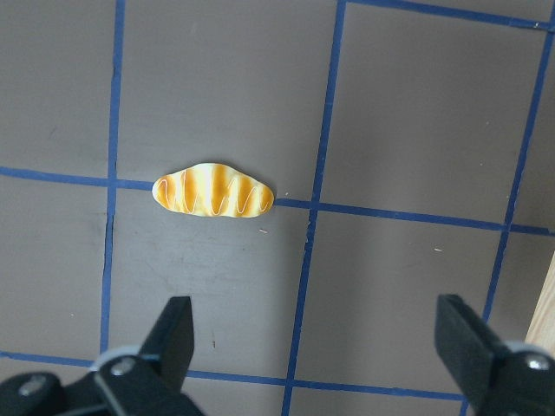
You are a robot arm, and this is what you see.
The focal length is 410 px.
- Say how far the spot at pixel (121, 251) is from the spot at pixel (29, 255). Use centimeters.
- 11.0 cm
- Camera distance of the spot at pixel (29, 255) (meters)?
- 0.487 m
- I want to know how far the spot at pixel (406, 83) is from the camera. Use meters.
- 0.463 m
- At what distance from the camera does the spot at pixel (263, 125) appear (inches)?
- 18.4 in
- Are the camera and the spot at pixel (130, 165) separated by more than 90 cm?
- No
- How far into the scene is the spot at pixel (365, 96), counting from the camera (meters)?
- 0.464 m
